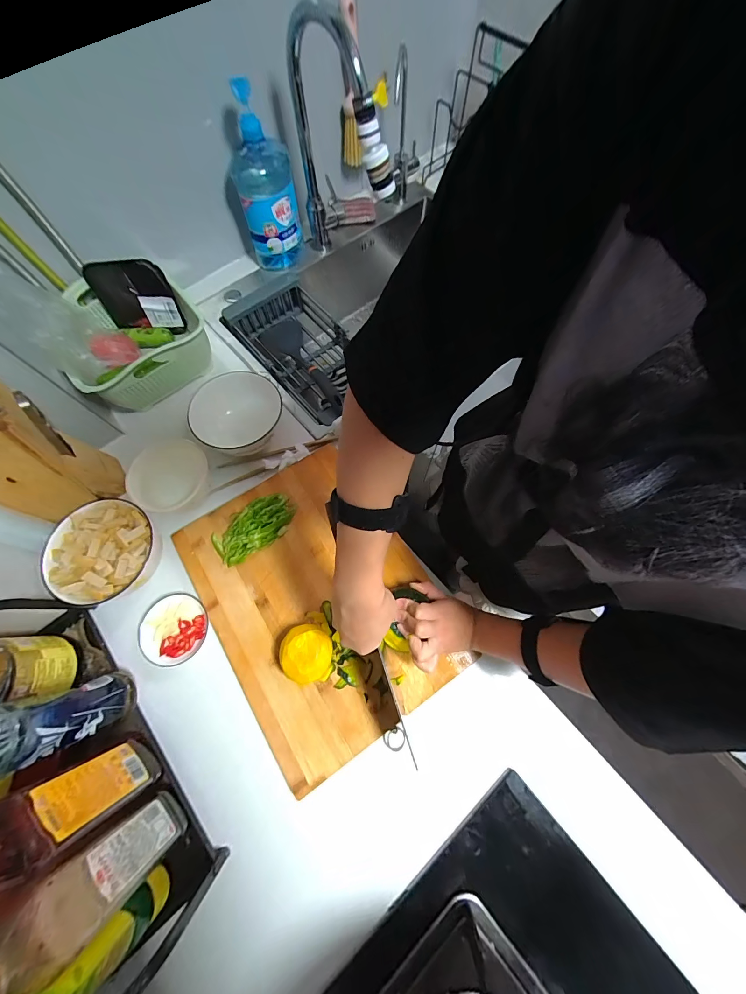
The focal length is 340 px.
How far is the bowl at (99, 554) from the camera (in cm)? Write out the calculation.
Endpoints: (42, 553), (158, 553)
Actual size ≈ 17.0 cm
Size in the image = 158 - 42 = 116 px
Depth = focal length * actual size / size in the image = 340 * 17.0 / 116 = 49.8 cm
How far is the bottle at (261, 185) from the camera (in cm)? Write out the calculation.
Endpoints: (244, 77), (279, 270)
Actual size ≈ 37.3 cm
Size in the image = sqrt((279 - 244)^2 + (270 - 77)^2) = 196 px
Depth = focal length * actual size / size in the image = 340 * 37.3 / 196 = 64.7 cm
